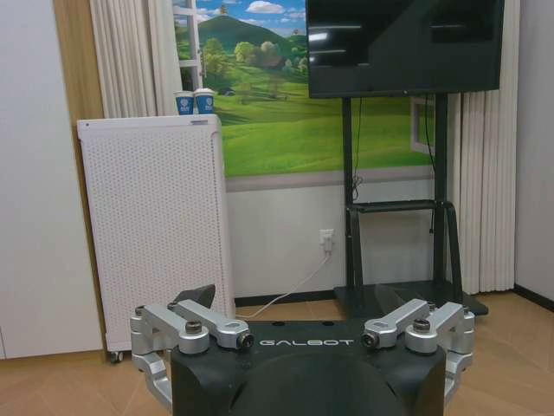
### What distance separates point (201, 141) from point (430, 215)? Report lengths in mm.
1451 mm.

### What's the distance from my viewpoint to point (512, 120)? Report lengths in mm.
1875 mm.

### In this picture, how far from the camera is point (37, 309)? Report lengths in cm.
146.1 cm.

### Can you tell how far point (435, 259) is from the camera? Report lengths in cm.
199.8 cm.

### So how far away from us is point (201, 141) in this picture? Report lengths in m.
1.415 m.

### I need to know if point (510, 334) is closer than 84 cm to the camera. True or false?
False.

